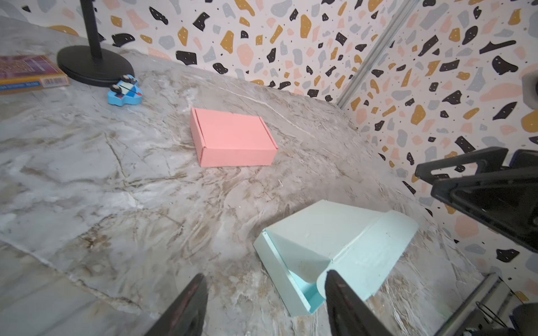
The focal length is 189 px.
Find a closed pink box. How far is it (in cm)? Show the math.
Position in the image: (233, 136)
Endpoints: (233, 113), (233, 166)
Apparent size = 166 − 113 = 53 px
Real size ≈ 10.8 cm
Distance from the camera = focal length × real size / apparent size = 189 × 10.8 / 53 = 38.5 cm
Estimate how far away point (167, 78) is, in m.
0.45
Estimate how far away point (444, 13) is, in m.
0.60
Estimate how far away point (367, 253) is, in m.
0.20
